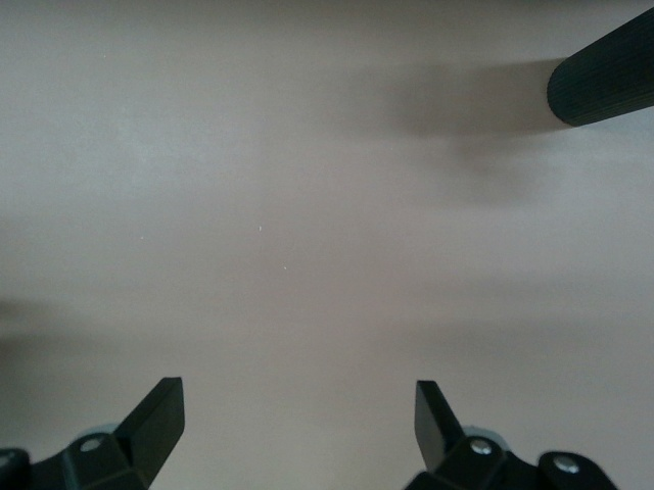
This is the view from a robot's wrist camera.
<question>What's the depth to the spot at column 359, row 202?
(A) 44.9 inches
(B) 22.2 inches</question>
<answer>B</answer>
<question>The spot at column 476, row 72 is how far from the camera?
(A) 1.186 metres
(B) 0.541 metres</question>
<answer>B</answer>
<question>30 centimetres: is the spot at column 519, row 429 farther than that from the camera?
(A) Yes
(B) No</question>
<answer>A</answer>
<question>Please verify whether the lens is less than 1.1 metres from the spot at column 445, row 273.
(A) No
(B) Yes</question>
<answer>B</answer>
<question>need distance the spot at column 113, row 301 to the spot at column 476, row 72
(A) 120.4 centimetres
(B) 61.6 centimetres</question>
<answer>B</answer>
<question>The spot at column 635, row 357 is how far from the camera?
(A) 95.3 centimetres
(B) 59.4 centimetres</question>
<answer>B</answer>
